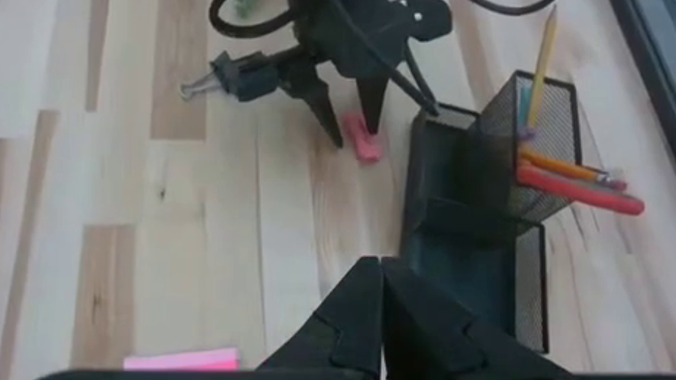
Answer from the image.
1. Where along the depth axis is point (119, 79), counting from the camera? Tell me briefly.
From the lens, point (119, 79) is about 41.5 cm away.
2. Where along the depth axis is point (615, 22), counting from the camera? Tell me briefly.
From the lens, point (615, 22) is about 58.7 cm away.
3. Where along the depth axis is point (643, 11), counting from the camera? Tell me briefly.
From the lens, point (643, 11) is about 58.2 cm away.
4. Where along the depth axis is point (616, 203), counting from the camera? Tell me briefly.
From the lens, point (616, 203) is about 29.6 cm away.
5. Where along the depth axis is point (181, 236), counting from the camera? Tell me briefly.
From the lens, point (181, 236) is about 37.3 cm away.
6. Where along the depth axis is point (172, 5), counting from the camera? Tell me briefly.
From the lens, point (172, 5) is about 45.9 cm away.
